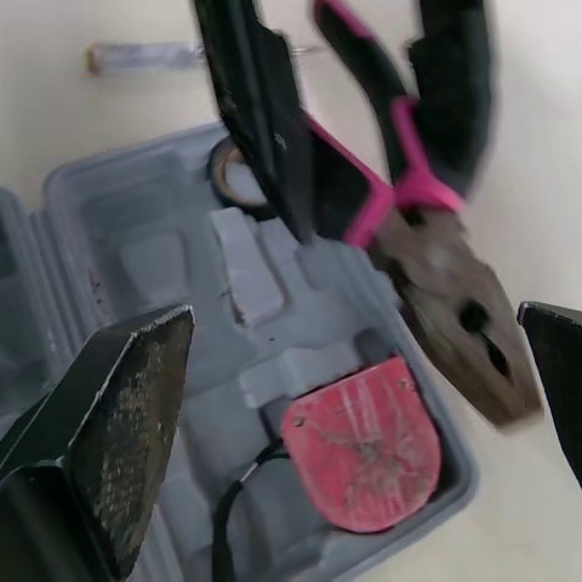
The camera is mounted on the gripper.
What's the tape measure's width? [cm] 5.8cm.
